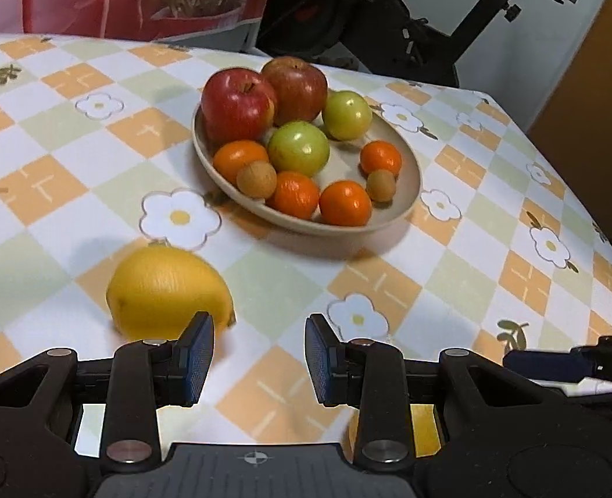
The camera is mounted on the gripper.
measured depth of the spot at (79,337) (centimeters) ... 21.4
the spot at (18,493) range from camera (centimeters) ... 4.2
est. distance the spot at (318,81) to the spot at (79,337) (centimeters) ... 27.7
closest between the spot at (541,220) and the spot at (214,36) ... spot at (541,220)
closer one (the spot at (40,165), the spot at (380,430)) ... spot at (380,430)
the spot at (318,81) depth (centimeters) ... 35.7
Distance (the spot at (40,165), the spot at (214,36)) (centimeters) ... 106.7
